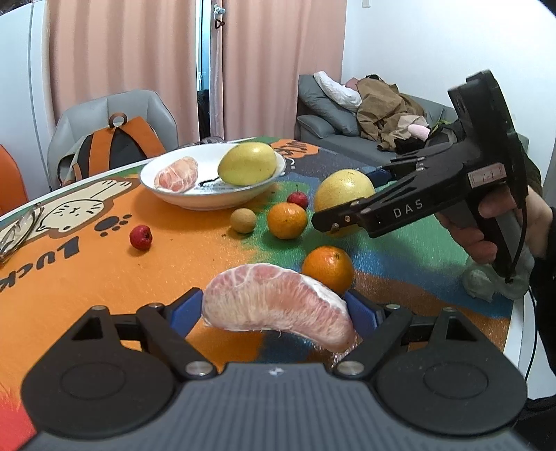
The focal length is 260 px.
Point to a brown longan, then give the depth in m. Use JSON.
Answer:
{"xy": [243, 220], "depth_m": 0.259}

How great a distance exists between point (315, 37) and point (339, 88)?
539 millimetres

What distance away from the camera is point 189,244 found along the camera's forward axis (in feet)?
0.82

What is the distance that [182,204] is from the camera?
0.28 m

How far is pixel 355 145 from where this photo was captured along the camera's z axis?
1.79m

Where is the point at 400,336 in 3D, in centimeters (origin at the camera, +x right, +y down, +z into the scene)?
(4.2, 3.5, 7.5)

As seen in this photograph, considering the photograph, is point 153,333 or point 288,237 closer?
point 153,333

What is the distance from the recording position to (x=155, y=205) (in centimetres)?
31.8

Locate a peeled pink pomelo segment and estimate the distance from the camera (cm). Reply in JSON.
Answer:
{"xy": [278, 304], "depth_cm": 13.2}

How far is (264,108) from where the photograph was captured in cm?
180.4

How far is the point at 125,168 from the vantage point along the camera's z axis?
17.75 inches

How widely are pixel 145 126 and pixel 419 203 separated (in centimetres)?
79.2

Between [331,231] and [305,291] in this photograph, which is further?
[331,231]

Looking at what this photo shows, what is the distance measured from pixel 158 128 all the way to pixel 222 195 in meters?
0.65

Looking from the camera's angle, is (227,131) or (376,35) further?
(376,35)

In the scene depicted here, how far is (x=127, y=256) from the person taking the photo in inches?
9.08

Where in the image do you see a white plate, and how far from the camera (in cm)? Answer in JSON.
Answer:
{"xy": [166, 194], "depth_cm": 26.1}

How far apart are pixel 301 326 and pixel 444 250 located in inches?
8.92

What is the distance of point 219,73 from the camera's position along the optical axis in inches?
55.95

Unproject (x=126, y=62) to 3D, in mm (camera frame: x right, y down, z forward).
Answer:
(-836, -957, 1044)
